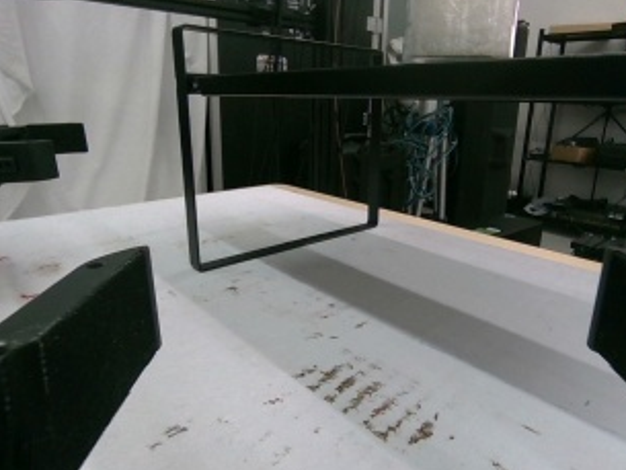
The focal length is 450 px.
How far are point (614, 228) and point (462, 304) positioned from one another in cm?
273.1

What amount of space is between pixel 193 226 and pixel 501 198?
2.432 metres

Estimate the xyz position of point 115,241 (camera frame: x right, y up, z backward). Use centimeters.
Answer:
(-18.5, -0.6, -42.6)

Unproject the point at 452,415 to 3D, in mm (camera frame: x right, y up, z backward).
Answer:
(63, -81, -196)

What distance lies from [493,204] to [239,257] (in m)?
2.326

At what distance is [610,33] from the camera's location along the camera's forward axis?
2.478 meters

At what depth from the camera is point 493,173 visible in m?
2.363

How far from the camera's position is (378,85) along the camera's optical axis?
192mm

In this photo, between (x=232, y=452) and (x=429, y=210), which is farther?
(x=429, y=210)

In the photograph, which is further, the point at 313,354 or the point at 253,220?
the point at 253,220

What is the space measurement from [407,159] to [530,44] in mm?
1529

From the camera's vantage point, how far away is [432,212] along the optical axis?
8.302 ft

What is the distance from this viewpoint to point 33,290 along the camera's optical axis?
1.056 feet

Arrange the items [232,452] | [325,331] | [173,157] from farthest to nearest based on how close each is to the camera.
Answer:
[173,157] > [325,331] > [232,452]

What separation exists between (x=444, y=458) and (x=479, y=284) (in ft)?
0.618

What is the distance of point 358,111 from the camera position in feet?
7.793

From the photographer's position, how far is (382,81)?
0.190 metres

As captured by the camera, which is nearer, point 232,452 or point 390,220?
point 232,452

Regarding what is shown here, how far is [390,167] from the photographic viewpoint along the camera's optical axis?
84.54 inches

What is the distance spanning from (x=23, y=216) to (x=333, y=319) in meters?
1.636

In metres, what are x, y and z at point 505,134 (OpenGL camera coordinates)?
(1.032, 0.537, -2.332)

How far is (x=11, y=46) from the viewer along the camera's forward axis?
4.742 feet

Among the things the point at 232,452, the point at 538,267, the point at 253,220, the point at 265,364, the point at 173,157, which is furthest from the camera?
the point at 173,157
